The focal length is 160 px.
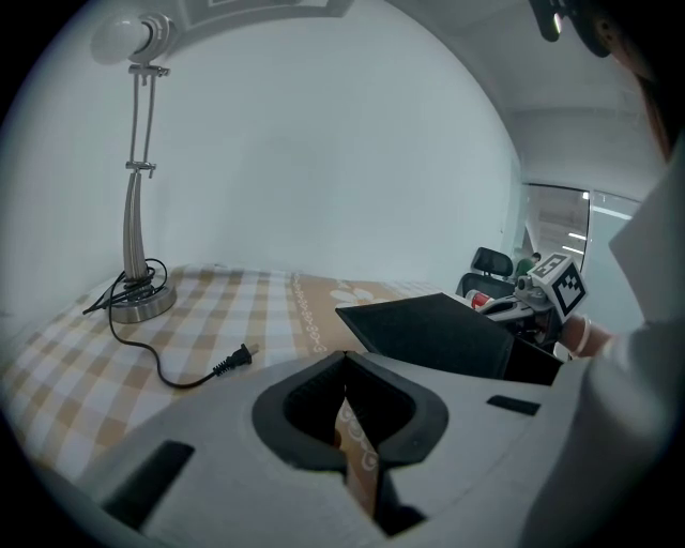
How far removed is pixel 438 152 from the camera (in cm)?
57.0

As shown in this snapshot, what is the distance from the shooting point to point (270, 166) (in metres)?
0.368

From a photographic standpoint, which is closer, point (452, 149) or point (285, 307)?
point (285, 307)

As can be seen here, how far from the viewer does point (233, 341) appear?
7.69 inches

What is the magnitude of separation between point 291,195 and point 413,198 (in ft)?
1.540

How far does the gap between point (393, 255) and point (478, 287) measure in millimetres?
847

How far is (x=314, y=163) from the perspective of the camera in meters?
0.410

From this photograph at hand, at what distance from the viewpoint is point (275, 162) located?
1.214 feet

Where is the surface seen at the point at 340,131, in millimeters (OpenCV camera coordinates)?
(-3, -437, 403)

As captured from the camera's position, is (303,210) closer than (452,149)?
Yes

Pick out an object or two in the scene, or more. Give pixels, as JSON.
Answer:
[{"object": "lamp", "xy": [133, 214]}, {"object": "lid", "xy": [427, 329]}]

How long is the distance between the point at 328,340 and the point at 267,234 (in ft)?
1.107

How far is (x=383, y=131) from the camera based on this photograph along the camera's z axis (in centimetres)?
45.0

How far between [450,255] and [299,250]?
803mm

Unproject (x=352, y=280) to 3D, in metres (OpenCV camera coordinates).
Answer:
(0.038, 0.030, 0.566)

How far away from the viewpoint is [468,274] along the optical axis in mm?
951

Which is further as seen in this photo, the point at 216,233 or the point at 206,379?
the point at 216,233

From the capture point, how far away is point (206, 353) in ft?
0.521
